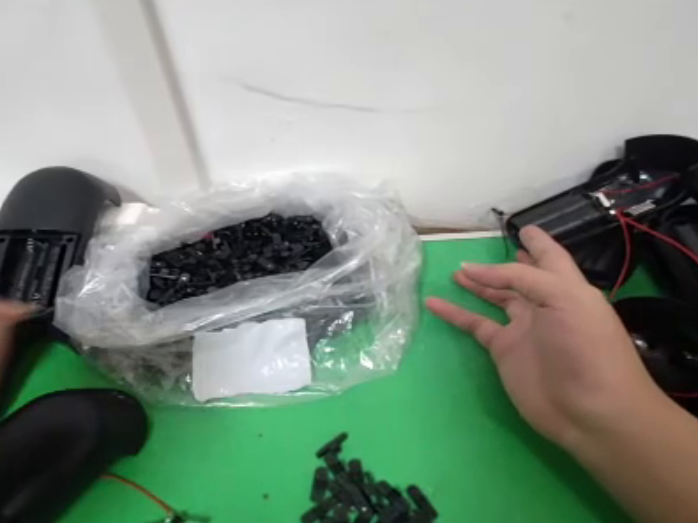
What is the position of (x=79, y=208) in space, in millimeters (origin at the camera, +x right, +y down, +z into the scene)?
(-168, -44, 336)

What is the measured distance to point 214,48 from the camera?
0.31 metres

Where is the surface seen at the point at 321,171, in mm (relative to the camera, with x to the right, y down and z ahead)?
(-20, -88, 401)

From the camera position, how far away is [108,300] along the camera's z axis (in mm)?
298

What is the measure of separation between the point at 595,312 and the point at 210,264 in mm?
240

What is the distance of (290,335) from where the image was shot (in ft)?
1.10

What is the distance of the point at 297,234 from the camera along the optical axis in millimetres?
407

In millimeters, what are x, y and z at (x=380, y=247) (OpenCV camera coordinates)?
(19, -12, 342)

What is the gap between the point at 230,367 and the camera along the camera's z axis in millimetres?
326

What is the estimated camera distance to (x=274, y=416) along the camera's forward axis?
31.8cm

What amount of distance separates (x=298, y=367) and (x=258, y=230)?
14.3 cm

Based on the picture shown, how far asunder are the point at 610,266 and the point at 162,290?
0.29 meters

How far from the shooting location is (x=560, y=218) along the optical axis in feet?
1.27

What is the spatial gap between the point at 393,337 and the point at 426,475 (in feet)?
0.32

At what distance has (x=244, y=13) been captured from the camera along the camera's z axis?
0.945 feet

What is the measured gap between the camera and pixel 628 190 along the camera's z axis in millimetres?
391

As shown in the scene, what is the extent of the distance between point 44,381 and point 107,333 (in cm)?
8.4
